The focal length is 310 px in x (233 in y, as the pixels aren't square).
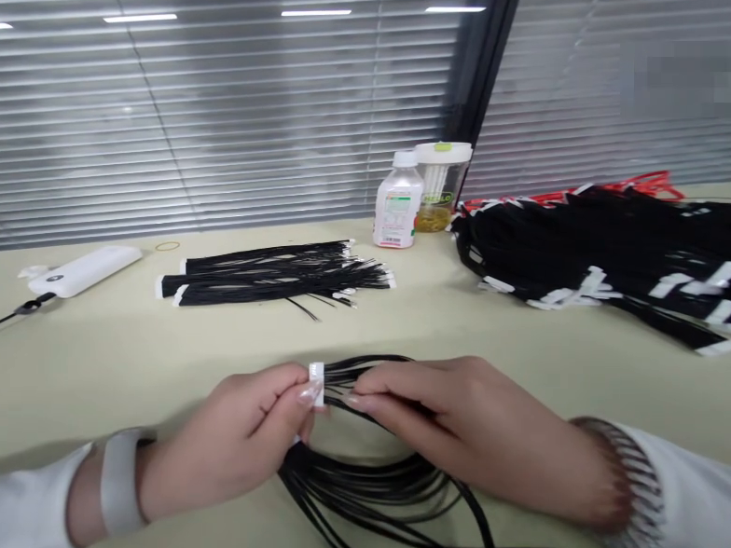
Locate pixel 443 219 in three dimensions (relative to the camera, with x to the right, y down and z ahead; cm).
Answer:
(12.9, -12.8, 57.9)

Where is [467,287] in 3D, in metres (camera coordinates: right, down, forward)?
(0.116, 0.020, 0.415)

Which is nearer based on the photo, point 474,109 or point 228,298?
point 228,298

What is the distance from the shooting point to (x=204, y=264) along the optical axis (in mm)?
425

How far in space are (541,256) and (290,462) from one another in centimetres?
40.3

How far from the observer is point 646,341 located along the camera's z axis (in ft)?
1.19

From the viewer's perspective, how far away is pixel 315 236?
564 millimetres

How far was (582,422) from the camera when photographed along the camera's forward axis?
214 millimetres

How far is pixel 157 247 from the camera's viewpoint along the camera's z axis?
0.48 metres

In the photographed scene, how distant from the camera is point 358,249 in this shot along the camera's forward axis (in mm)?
502

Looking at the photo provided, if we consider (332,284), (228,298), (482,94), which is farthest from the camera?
(482,94)

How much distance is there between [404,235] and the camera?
49.2cm

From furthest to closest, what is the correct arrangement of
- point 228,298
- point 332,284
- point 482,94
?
point 482,94 > point 332,284 > point 228,298

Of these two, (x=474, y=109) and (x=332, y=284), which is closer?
(x=332, y=284)

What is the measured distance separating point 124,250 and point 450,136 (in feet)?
2.08

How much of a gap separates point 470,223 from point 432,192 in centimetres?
8.8

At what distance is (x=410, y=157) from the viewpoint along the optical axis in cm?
43.4

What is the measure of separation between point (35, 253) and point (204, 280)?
0.51 meters

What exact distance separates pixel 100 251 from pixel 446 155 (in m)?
0.56

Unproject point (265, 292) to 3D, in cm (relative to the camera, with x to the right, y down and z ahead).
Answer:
(-12.3, 3.1, 36.5)

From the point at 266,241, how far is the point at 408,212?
248mm

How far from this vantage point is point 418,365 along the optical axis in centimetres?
18.1

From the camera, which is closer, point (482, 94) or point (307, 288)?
point (307, 288)
